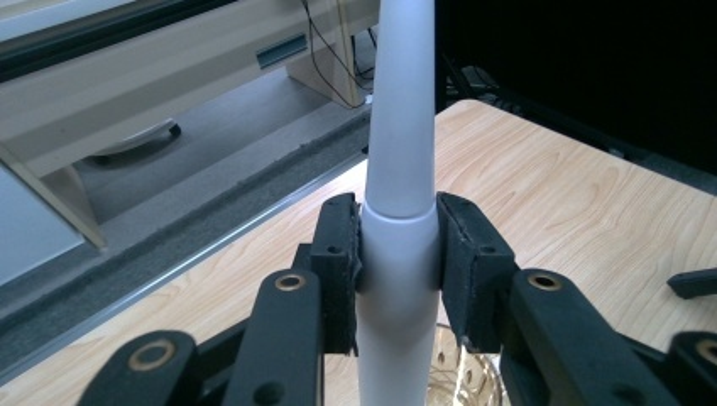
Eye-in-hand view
- Measure how much further back the spot at (x=345, y=27) is relative to the toothbrush handle located at (x=398, y=254). Roughly is fine. Reply in plain English.
- The spot at (x=345, y=27) sits deeper in the scene than the toothbrush handle located at (x=398, y=254), by 139 centimeters.
- Distance of the spot at (x=36, y=120) relative to the toothbrush handle located at (x=398, y=254)? Roughly is fine. Reply in plain English.
- The distance of the toothbrush handle located at (x=398, y=254) from the spot at (x=36, y=120) is about 135 centimeters.
- Based on this photo, what's the distance between the spot at (x=82, y=323) and the spot at (x=328, y=97)? Roughly is fine. Reply in plain English.
- As the crow flies, the spot at (x=82, y=323) to the spot at (x=328, y=97) is 134 centimeters.
